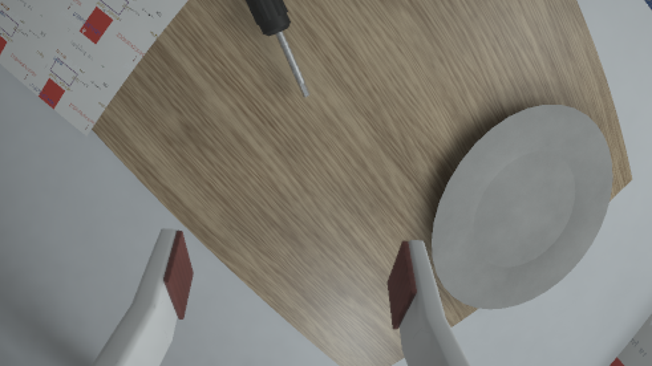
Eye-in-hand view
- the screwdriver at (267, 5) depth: 24 cm
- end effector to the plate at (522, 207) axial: 17 cm
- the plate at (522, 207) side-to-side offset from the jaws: right 21 cm
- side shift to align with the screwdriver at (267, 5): left 2 cm
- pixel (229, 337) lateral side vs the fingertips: left
